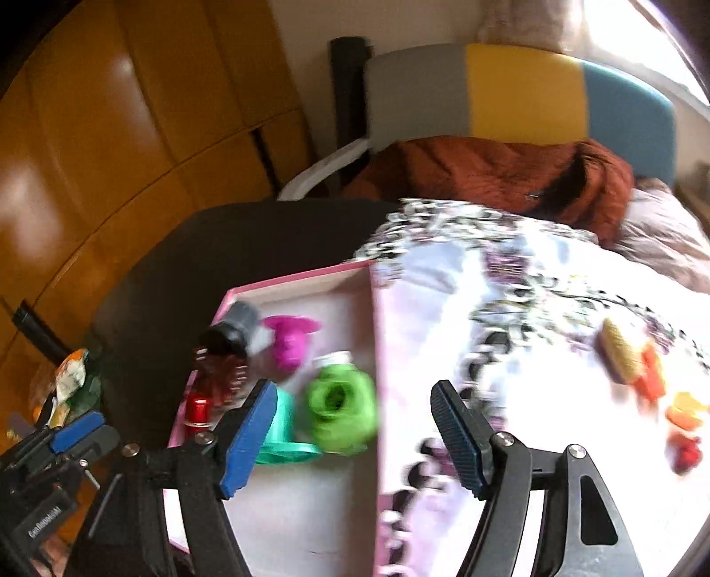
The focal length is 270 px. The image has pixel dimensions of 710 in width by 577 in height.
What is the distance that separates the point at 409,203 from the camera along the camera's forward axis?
1.250ft

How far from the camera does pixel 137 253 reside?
0.685 m

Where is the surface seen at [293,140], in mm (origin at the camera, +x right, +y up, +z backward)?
(-294, 843, -1138)

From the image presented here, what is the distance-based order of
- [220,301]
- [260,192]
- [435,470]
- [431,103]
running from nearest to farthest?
[435,470], [220,301], [431,103], [260,192]

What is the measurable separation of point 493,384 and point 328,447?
13.7 centimetres

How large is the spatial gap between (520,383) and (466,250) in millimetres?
182

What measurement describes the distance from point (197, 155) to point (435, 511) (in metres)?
1.140

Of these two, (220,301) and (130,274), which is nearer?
(220,301)

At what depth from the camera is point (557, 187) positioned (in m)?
0.417

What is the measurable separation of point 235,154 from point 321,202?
0.729 meters

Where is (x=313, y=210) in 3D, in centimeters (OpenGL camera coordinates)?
(-7.3, 18.5, -47.8)

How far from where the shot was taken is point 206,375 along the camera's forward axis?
21.9 centimetres

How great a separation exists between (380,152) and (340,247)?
597mm

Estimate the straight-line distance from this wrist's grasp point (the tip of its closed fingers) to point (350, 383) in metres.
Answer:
0.056

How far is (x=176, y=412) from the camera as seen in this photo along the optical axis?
9.68 inches

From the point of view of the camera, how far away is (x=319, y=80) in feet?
3.178

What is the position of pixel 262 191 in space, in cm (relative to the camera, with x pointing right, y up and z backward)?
(-40.9, 53.3, -109.8)

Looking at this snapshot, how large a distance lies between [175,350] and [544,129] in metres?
0.995

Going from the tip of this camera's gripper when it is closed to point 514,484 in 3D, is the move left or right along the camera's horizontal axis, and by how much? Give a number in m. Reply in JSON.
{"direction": "right", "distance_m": 0.040}

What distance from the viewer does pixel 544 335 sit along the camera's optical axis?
210 mm

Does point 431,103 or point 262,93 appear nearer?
point 431,103

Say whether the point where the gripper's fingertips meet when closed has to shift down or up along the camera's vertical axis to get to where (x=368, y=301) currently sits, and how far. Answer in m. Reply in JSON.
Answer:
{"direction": "up", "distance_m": 0.046}

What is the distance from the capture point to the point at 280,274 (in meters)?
0.366

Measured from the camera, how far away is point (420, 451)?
17.8 cm

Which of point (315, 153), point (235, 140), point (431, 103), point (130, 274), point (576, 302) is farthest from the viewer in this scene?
point (315, 153)

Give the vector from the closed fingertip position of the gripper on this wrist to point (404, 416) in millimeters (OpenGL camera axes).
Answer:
(38, -46, -70)

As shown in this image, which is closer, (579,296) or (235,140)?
(579,296)
